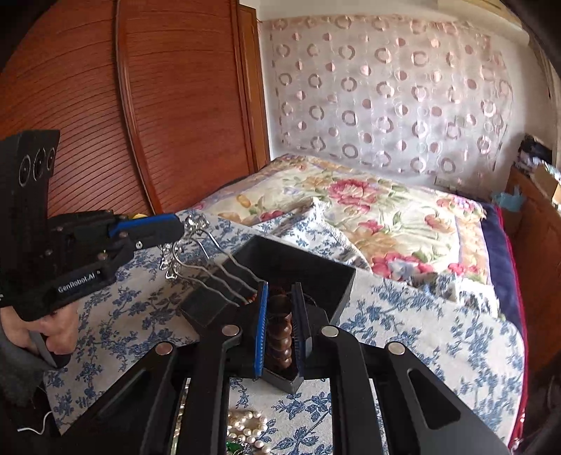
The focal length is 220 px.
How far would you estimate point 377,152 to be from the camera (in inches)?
66.93

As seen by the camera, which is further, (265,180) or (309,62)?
(309,62)

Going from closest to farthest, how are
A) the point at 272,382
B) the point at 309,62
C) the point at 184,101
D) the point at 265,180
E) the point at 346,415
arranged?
1. the point at 346,415
2. the point at 272,382
3. the point at 184,101
4. the point at 265,180
5. the point at 309,62

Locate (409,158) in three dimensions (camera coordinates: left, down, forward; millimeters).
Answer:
(-1140, -686, 1558)

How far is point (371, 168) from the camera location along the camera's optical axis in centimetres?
182.3

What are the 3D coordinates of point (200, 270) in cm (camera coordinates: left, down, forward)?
(11.5, 5.0, 29.9)

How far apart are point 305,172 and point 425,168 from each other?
1.181 m

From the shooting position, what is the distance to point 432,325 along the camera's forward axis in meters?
0.187

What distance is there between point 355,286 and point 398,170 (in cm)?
185.9

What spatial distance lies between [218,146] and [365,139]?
1327mm

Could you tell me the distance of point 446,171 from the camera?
55.13 inches

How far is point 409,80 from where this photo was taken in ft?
3.787

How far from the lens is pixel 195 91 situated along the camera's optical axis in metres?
0.814

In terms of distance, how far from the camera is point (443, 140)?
127.8 cm

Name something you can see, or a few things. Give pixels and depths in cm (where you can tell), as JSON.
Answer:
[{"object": "dark wooden bead bracelet", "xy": [279, 333]}, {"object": "black open jewelry box", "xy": [302, 266], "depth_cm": 23.2}, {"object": "comb", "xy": [196, 252], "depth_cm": 33.3}, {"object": "wooden wardrobe", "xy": [140, 105], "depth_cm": 62.0}, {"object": "pearl strand", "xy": [245, 431]}]

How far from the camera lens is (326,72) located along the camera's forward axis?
149.2cm

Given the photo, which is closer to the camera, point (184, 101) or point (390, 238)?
point (390, 238)

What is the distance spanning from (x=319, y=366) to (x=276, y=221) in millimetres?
770
